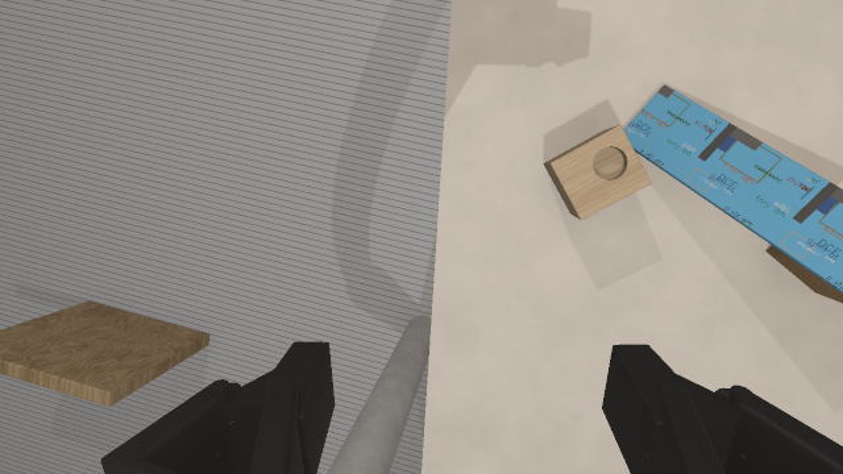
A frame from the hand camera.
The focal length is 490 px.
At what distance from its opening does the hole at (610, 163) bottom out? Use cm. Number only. 1
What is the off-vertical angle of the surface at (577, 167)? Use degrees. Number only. 90
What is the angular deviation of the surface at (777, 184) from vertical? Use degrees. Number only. 63
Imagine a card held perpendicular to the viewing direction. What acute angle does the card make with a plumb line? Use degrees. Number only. 78
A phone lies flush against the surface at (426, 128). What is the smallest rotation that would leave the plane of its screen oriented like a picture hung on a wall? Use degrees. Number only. 90
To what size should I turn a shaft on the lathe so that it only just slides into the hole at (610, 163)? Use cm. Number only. 3
